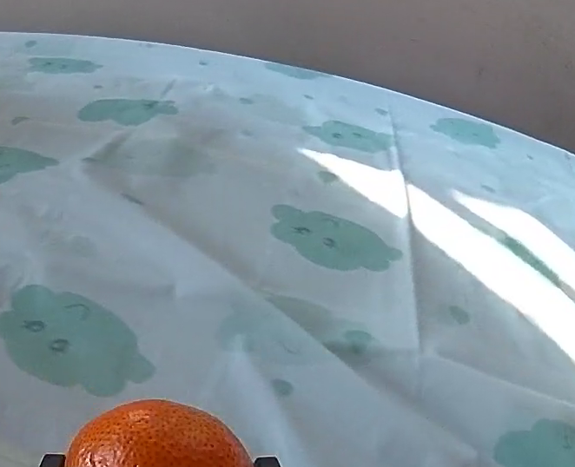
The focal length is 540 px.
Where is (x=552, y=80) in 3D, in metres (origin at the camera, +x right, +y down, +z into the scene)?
(0.363, -0.215, 0.636)

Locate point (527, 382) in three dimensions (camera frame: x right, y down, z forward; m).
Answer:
(0.107, 0.058, 0.210)

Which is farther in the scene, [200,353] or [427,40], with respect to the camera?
[427,40]

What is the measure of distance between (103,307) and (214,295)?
44 millimetres

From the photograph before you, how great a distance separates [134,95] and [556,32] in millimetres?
549

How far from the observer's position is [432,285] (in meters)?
0.250

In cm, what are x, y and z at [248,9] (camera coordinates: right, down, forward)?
(-3.6, -29.5, 66.2)

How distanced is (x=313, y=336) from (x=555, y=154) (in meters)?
0.373

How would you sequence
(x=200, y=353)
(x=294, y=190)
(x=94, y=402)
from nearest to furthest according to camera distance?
(x=94, y=402)
(x=200, y=353)
(x=294, y=190)

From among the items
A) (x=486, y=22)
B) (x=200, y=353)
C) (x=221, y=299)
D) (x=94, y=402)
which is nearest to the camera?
(x=94, y=402)

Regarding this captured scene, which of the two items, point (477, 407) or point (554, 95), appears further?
point (554, 95)

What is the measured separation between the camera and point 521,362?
22.0cm

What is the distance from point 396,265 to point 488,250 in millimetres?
70

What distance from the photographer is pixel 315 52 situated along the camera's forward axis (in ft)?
2.232

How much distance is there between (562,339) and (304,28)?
53.8cm

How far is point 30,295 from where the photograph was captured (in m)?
0.194

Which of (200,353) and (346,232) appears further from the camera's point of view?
(346,232)

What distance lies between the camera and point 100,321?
7.49 inches

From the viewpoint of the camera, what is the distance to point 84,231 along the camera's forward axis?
0.232 meters

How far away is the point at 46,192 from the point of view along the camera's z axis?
253 millimetres

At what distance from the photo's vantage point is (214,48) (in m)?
0.697

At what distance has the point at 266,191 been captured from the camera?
0.945 feet

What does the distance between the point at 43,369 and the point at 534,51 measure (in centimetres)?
68.3
